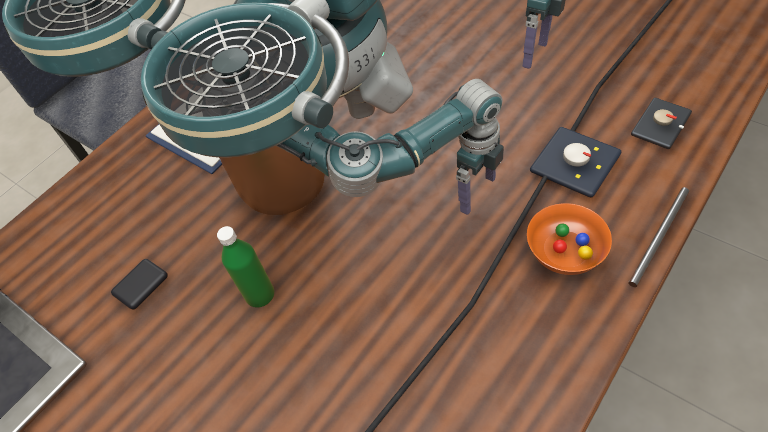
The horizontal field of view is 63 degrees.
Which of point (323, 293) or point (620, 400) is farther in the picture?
point (620, 400)

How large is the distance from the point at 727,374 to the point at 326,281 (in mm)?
1314

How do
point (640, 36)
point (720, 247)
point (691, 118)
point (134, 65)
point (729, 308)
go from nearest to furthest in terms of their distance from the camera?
1. point (691, 118)
2. point (640, 36)
3. point (729, 308)
4. point (720, 247)
5. point (134, 65)

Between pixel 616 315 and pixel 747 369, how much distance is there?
0.945 meters

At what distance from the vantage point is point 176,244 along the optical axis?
4.872 ft

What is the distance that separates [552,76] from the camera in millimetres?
1666

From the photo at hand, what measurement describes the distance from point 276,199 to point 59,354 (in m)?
0.557

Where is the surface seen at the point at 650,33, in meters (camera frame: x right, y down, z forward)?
(0.724, -0.495, 1.719)

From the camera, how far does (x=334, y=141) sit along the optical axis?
3.030ft

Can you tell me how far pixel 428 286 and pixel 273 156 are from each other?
1.400ft

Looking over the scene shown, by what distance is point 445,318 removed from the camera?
1294 millimetres

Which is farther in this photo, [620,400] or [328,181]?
[620,400]

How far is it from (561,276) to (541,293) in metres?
0.059

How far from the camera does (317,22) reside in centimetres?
88.3

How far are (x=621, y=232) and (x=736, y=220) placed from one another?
3.635ft

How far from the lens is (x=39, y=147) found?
2.839m

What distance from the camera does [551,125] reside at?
156.7 cm

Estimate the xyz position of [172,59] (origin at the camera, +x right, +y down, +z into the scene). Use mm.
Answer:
(-282, -209, 844)

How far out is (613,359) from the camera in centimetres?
120.4

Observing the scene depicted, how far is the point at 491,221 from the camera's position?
1.420 meters

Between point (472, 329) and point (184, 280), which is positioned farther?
point (184, 280)

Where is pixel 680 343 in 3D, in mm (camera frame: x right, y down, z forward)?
(925, 398, 1976)

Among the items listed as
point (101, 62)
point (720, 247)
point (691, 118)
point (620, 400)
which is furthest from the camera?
point (720, 247)
